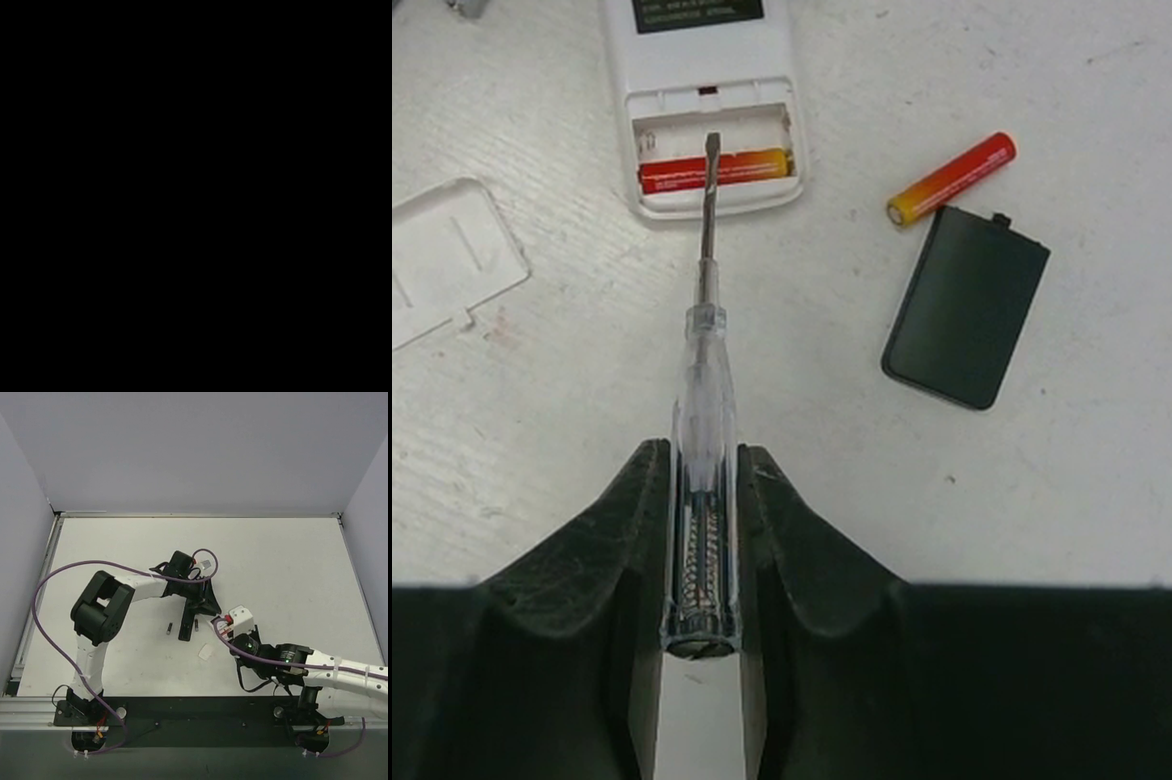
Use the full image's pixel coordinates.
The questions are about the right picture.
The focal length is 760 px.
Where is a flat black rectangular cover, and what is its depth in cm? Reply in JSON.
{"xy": [965, 308], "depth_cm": 23.3}
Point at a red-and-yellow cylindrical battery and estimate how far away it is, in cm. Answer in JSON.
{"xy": [721, 168], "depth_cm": 21.7}
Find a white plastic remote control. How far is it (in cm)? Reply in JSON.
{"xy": [692, 22], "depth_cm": 21.3}
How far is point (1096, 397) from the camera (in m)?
0.24
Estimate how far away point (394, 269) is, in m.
0.22
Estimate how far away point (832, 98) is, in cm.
23.5
